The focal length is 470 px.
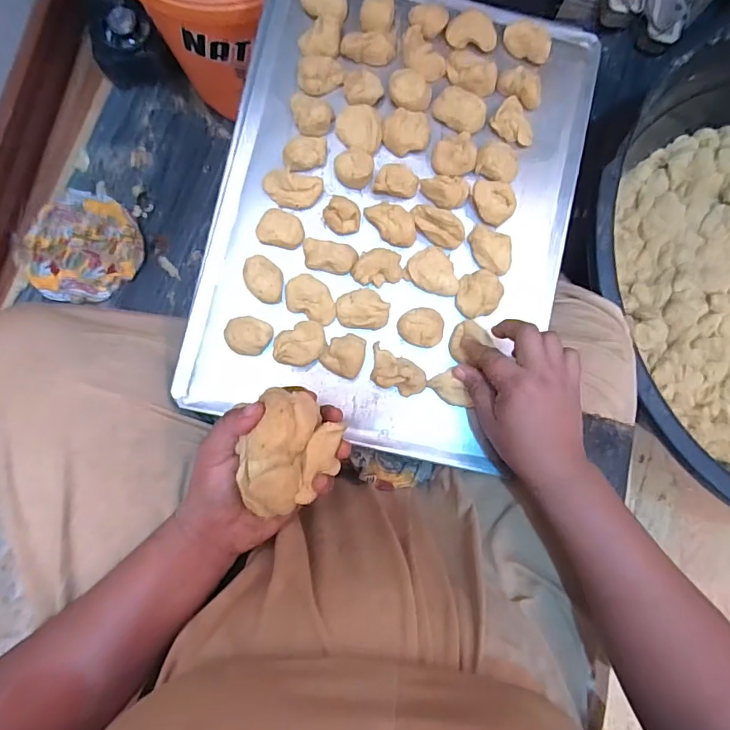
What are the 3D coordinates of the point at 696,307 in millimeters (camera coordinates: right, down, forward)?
(540, -93, 749)

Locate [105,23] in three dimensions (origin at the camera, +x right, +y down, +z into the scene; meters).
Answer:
(-0.402, -0.530, 0.730)

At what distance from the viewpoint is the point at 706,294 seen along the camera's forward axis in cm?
76.7

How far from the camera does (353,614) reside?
0.30 metres

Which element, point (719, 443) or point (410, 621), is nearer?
point (410, 621)

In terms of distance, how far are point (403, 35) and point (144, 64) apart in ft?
1.79

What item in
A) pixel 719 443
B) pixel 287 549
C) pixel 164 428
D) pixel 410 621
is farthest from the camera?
pixel 719 443

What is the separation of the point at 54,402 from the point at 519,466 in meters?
0.38

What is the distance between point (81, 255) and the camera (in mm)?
788

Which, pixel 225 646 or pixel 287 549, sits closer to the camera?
pixel 225 646

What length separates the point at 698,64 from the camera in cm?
60.5

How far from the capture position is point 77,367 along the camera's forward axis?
0.41 meters

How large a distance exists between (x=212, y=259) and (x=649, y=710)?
493 mm

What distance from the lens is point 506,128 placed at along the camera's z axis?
44.3 cm

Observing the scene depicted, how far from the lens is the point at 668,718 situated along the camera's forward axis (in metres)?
0.31

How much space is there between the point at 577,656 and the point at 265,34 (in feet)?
2.05

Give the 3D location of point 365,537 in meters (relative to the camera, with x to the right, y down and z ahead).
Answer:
(0.001, 0.142, 0.393)

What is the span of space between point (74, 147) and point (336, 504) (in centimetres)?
76.0

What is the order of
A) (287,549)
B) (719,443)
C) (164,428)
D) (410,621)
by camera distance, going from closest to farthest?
(410,621), (287,549), (164,428), (719,443)

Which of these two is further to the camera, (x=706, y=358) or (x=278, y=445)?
(x=706, y=358)

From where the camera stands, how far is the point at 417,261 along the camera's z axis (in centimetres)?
44.0

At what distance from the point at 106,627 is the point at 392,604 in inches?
7.39

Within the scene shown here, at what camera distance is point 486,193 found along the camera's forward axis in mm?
430
